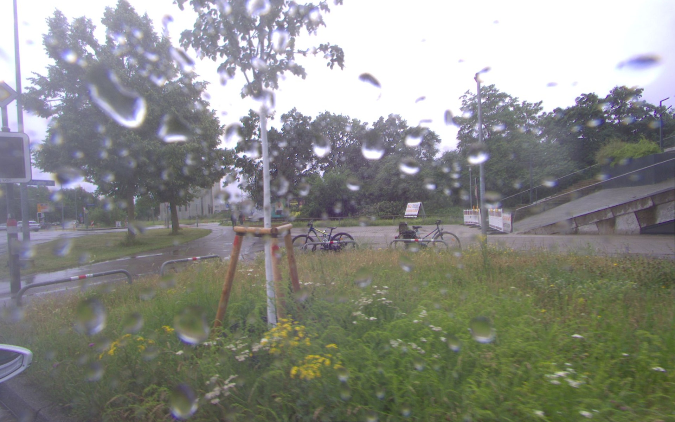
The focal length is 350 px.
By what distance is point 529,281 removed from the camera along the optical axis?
15.9 feet

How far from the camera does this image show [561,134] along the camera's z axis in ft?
118

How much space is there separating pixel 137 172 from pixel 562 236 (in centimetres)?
2004

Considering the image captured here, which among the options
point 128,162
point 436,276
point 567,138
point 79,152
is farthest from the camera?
point 567,138

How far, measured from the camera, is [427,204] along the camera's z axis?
129ft

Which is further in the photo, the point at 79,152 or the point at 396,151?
the point at 396,151

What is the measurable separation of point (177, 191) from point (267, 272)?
25177 mm

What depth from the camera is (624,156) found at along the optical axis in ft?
54.2

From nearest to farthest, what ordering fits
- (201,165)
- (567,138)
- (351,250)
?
(351,250), (201,165), (567,138)

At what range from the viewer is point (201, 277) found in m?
6.58

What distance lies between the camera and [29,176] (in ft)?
23.4

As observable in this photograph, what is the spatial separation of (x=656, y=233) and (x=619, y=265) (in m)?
9.25

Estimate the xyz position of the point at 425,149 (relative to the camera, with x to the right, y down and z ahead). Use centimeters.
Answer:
(1197, -888, 4721)

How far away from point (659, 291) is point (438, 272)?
8.86 feet

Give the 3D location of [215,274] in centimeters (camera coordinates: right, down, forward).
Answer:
(-233, 104, 656)

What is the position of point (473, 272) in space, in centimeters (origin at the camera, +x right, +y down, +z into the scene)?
(226, 87, 576)

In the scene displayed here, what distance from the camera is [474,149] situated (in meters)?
43.0

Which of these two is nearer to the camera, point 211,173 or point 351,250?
point 351,250

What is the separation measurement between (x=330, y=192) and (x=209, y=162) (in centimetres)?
1775

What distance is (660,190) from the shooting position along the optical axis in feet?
41.5

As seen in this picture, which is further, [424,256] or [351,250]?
[351,250]

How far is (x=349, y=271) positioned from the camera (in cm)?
632

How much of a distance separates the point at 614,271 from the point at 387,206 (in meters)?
34.7
